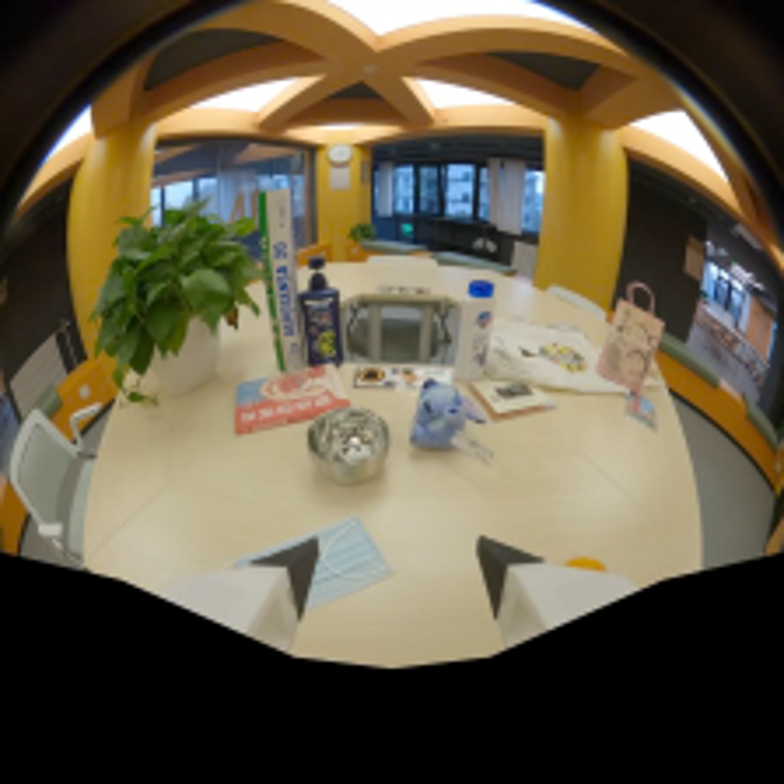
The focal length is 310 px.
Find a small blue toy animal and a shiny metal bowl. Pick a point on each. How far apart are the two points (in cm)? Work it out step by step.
Small blue toy animal: pixel (442, 411), depth ~ 42.4 cm
Shiny metal bowl: pixel (348, 446), depth ~ 42.1 cm
Difference across the image ~ 14.1 cm
Depth difference = 42.4 - 42.1 = 0.3 cm
Total distance = sqrt(difference across the image**2 + depth difference**2) = sqrt(14.1**2 + 0.3**2) = 14.1 cm
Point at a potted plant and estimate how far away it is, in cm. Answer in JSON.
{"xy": [166, 288], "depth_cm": 35.6}
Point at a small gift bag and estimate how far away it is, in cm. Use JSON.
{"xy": [635, 334], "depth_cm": 57.6}
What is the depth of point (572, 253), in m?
2.28
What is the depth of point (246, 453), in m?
0.44
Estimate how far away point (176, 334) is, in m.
0.40
